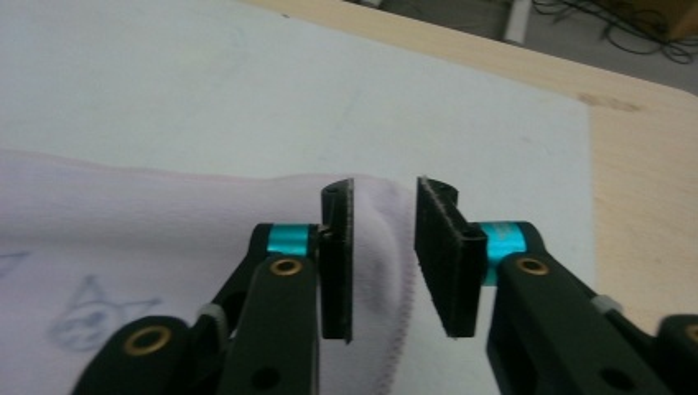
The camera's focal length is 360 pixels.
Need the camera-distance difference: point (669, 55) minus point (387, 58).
Something like 121.8 cm.
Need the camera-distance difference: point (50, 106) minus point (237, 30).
Something like -4.9 cm.
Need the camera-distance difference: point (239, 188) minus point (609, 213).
Something like -3.6 cm.
